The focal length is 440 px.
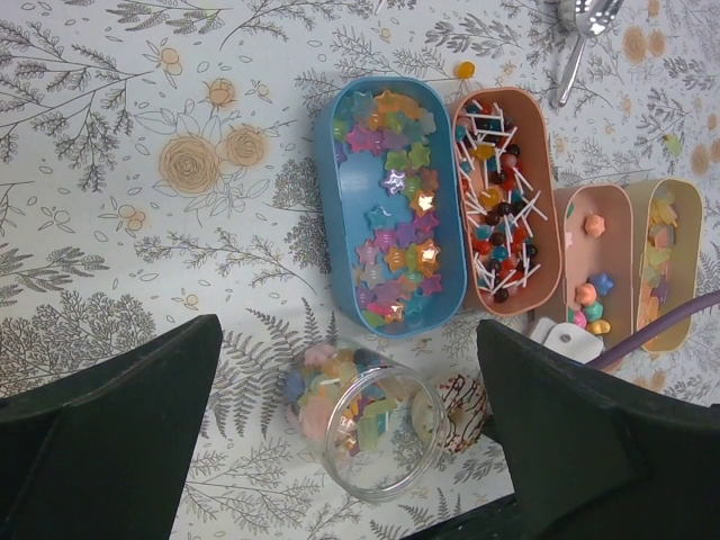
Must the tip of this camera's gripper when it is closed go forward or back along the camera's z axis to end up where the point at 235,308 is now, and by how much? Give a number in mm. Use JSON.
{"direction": "forward", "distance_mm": 173}

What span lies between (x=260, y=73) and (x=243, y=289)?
157 millimetres

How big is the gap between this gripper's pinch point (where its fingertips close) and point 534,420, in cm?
6.6

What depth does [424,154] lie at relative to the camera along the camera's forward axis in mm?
357

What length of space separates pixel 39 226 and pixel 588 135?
0.500 m

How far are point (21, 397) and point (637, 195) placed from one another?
53.3cm

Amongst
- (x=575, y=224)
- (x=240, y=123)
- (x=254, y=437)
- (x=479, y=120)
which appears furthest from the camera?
(x=575, y=224)

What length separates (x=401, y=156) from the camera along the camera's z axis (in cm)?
35.3

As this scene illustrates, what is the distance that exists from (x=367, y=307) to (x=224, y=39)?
22.1cm

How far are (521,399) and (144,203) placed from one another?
267 millimetres

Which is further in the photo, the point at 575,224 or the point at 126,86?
the point at 575,224

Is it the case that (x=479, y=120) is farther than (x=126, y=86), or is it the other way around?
(x=479, y=120)

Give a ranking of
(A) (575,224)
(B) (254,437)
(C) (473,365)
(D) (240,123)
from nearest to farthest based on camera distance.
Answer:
1. (D) (240,123)
2. (B) (254,437)
3. (C) (473,365)
4. (A) (575,224)

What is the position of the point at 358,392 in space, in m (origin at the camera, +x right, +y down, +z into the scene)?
(0.004, 0.069, 0.258)

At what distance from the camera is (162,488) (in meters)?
0.106

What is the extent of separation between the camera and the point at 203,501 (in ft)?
1.057

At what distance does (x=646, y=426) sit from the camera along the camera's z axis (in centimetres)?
6.5

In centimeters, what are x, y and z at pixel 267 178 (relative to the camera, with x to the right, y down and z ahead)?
(-6.2, -7.0, 32.4)

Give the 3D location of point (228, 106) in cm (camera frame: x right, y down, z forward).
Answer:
(-8.6, -11.8, 30.9)

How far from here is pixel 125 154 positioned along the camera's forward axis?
0.934 feet

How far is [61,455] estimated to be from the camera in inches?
2.72

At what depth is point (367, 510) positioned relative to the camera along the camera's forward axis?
383 millimetres

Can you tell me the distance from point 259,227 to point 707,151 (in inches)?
23.08

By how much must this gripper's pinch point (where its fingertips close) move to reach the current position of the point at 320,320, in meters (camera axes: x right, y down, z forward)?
(-0.023, 0.018, 0.202)

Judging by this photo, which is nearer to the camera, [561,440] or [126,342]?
[561,440]

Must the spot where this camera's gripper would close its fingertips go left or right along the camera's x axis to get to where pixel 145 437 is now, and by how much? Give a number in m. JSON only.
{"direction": "left", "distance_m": 0.044}

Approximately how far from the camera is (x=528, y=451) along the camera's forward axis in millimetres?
107
